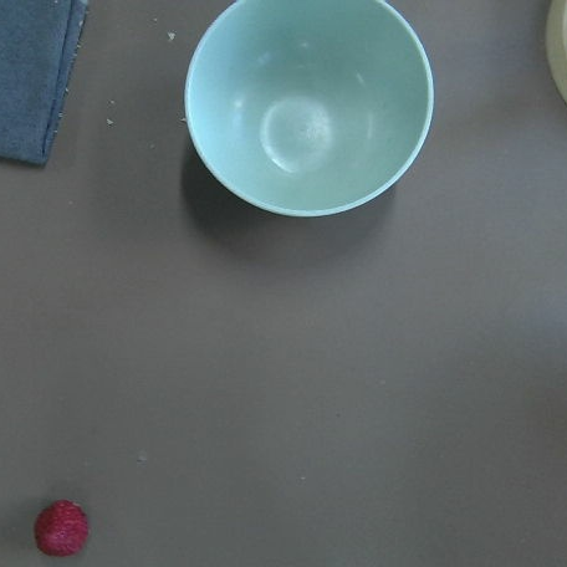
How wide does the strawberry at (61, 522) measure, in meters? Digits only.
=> 0.031
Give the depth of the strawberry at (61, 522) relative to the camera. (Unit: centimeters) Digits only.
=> 33.4
